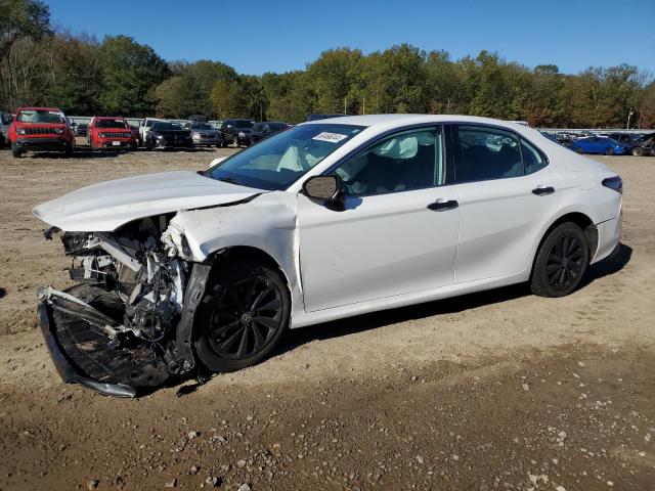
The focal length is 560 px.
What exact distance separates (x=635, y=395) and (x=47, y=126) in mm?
21263

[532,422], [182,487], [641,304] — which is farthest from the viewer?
[641,304]

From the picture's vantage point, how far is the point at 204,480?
2684 millimetres

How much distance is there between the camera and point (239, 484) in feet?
8.74

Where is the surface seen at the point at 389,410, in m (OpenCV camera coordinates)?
(0.37, 1.00, 3.36)

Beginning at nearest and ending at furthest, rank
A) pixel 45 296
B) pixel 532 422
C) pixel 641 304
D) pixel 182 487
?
1. pixel 182 487
2. pixel 532 422
3. pixel 45 296
4. pixel 641 304

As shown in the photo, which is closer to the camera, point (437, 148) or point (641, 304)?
point (437, 148)

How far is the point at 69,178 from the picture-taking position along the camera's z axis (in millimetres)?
14844

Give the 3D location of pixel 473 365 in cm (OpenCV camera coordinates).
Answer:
(105, 87, 401)

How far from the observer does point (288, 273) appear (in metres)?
3.80

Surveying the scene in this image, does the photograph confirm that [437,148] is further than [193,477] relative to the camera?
Yes

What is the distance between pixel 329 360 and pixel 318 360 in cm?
7

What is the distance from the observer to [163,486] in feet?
8.66

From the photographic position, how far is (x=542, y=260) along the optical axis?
516 centimetres

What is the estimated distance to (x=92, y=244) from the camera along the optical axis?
3.90m

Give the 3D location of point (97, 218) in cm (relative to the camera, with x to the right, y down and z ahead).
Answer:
(-146, -17, 352)

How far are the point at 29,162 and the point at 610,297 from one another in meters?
19.2

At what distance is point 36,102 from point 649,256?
74.8 meters

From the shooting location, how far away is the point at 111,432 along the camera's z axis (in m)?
3.06

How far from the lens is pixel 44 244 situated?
6914 mm

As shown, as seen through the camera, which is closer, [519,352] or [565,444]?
[565,444]

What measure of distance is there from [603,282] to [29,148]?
1989 centimetres

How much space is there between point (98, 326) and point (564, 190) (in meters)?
4.13
